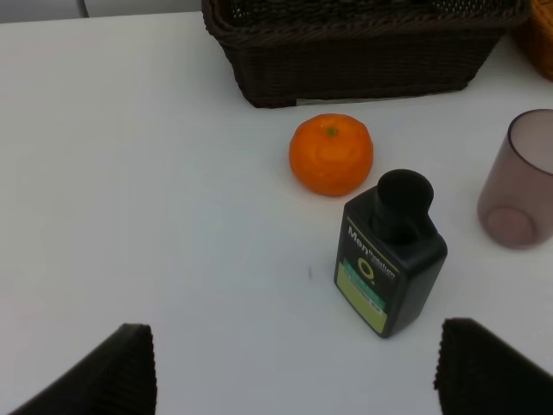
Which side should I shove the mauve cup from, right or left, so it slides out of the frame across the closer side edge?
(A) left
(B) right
A
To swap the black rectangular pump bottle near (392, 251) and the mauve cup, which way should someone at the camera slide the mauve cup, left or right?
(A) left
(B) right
A
